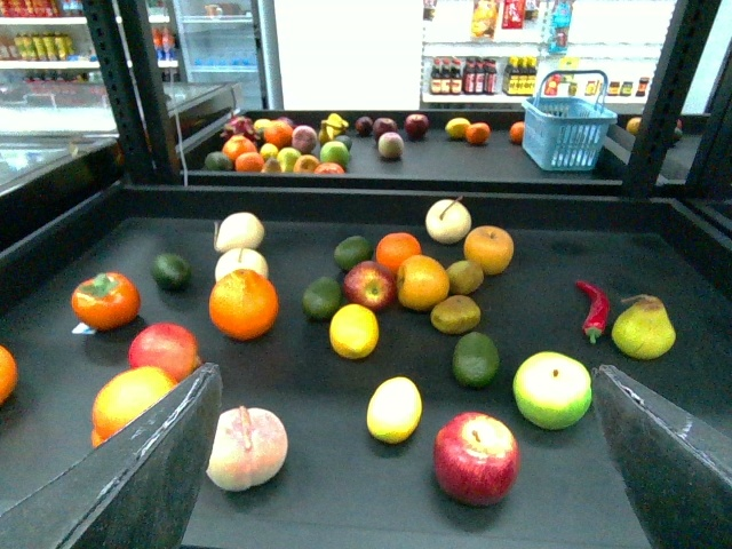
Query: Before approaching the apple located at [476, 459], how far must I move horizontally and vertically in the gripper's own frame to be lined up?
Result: right: 9.3 centimetres, down: 28.4 centimetres
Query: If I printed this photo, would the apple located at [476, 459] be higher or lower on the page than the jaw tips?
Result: lower
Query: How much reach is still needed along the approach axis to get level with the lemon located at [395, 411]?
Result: 28.9 centimetres
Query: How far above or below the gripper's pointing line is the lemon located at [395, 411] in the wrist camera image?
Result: down: 30.9 centimetres
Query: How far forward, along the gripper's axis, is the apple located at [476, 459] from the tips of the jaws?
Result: 20.5 centimetres
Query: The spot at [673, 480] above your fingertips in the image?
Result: no
